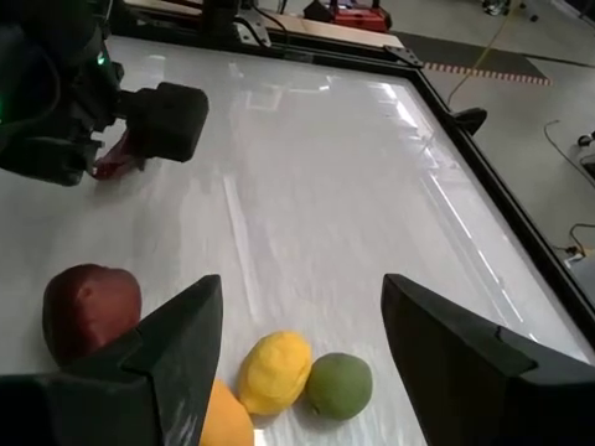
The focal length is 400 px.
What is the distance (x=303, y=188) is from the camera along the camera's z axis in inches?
19.51

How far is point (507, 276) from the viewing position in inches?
19.64

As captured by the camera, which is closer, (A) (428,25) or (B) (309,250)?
(B) (309,250)

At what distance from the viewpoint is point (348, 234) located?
46.7 cm

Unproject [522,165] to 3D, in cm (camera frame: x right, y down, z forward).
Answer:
(145.4, -37.4, 272.6)

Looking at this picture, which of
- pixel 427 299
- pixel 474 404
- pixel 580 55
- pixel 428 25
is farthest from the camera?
pixel 580 55

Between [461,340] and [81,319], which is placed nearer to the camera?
[461,340]

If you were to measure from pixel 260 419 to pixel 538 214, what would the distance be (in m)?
2.539

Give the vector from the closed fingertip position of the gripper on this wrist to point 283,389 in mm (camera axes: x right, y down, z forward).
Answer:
(-13, 100, 181)

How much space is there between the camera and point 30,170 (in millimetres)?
251

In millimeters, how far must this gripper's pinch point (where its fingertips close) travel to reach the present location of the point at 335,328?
284

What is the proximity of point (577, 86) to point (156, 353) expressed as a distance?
4902 millimetres

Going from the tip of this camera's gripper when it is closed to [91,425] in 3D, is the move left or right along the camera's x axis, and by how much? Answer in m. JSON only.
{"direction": "left", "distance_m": 0.025}

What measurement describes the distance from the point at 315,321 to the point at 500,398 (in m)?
0.323

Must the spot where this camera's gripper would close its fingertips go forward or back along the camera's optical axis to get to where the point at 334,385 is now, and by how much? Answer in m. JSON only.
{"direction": "forward", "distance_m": 0.200}

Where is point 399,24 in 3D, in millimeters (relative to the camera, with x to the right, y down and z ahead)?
(916, -1796, 3727)

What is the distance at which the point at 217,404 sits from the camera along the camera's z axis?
0.260m

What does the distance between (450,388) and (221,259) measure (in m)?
0.332

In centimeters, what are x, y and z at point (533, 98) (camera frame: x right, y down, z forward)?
(195.7, -103.7, 350.0)

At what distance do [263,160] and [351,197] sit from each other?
11.9 centimetres

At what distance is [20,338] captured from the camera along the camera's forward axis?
0.288 m

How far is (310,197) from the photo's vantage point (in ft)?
1.605

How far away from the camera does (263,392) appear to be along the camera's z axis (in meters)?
0.287

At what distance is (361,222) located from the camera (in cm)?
48.6

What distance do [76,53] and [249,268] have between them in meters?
0.239

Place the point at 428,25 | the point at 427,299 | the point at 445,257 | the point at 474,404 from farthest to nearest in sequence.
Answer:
1. the point at 428,25
2. the point at 445,257
3. the point at 427,299
4. the point at 474,404

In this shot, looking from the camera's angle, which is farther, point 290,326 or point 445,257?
point 445,257
